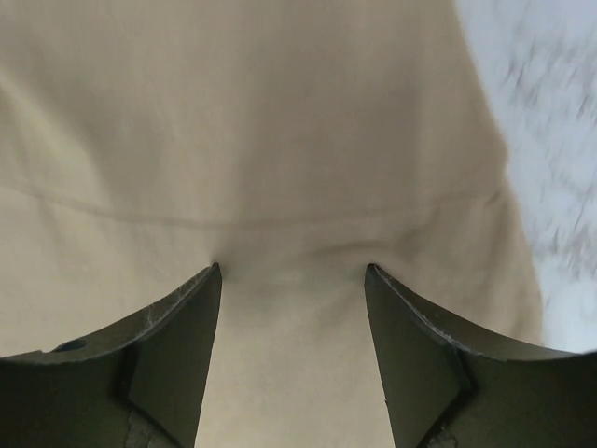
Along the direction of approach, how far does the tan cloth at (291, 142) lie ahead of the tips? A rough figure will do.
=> About 3 cm
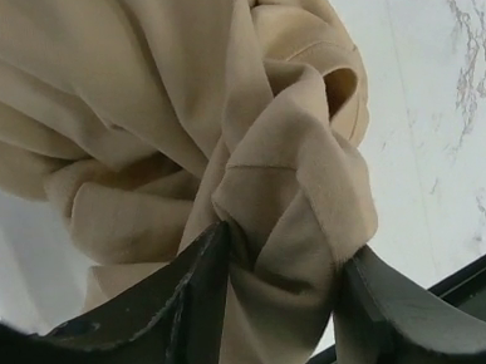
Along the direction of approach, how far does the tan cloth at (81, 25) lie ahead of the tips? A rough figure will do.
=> About 7 cm
